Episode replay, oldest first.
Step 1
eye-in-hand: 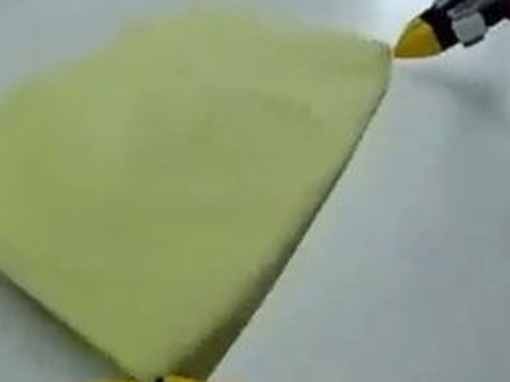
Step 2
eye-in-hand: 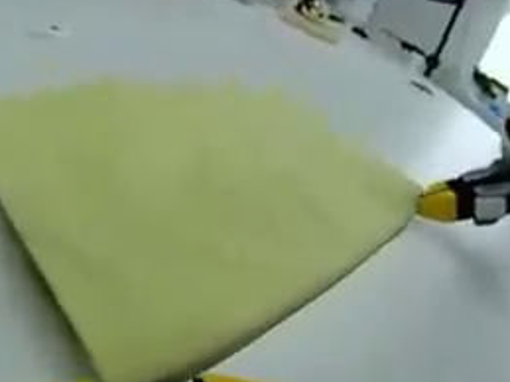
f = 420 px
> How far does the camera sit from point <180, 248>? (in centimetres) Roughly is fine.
About 21cm.
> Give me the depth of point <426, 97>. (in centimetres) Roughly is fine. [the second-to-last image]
About 35cm.
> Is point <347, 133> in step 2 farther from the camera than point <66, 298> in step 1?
Yes.
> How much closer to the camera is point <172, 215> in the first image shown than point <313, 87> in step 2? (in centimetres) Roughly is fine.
43cm.
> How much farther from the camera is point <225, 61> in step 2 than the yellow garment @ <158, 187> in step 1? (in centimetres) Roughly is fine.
32cm.
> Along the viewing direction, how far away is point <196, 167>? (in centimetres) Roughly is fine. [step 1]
About 22cm.
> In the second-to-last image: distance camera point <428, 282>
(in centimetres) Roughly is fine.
About 19cm.
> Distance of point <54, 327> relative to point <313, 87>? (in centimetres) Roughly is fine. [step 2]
About 55cm.
